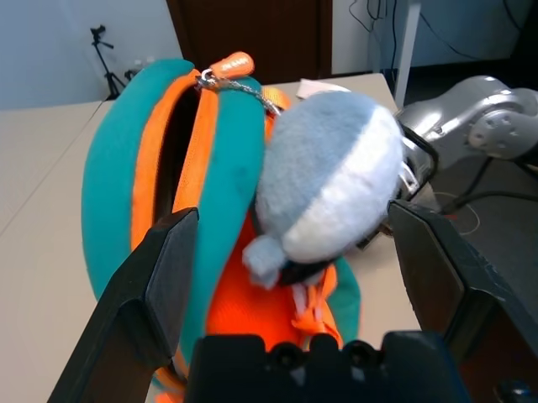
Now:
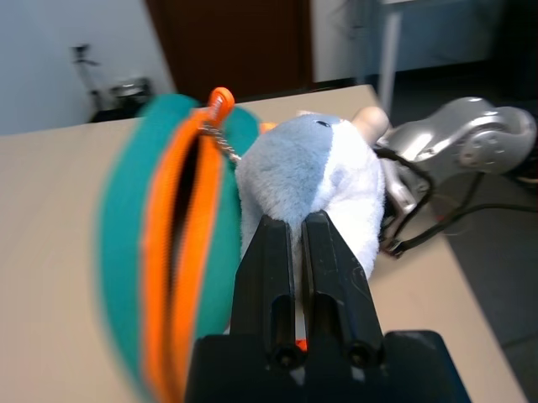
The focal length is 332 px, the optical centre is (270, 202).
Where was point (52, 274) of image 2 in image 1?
[53, 242]
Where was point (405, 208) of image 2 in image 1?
[409, 188]
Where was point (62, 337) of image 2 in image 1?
[58, 304]
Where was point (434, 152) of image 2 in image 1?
[442, 132]
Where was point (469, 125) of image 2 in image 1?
[482, 104]
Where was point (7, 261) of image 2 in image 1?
[10, 228]
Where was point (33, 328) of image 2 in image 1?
[30, 293]
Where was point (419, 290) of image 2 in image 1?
hidden
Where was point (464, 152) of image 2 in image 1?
[475, 132]
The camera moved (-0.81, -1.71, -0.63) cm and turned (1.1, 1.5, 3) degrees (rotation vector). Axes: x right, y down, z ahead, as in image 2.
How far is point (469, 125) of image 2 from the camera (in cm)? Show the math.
Match in image 1: (482, 104)
Lens distortion: small
Without the rotation = (482, 104) rotated by (-1.1, -1.5, -3) degrees = (464, 102)
Parallax in y = 102 - 125 = -23 px
Pixels from centre = 102 - 202 = -100 px
Depth = (focal length * move down - pixels from centre * move ahead) / parallax = (332 * (-1.71) - (-100) * (-0.63)) / (-23) = (-567.72 - 63) / (-23) = -630.72 / (-23) = 27.4 cm
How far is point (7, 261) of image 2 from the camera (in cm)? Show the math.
Match in image 1: (10, 228)
Lens distortion: small
Without the rotation = (10, 228) rotated by (-1.1, -1.5, -3) degrees = (-3, 249)
Parallax in y = 249 - 261 = -12 px
Pixels from centre = 249 - 202 = 47 px
Depth = (focal length * move down - pixels from centre * move ahead) / parallax = (332 * (-1.71) - 47 * (-0.63)) / (-12) = (-567.72 - (-29.61)) / (-12) = -538.11 / (-12) = 44.8 cm
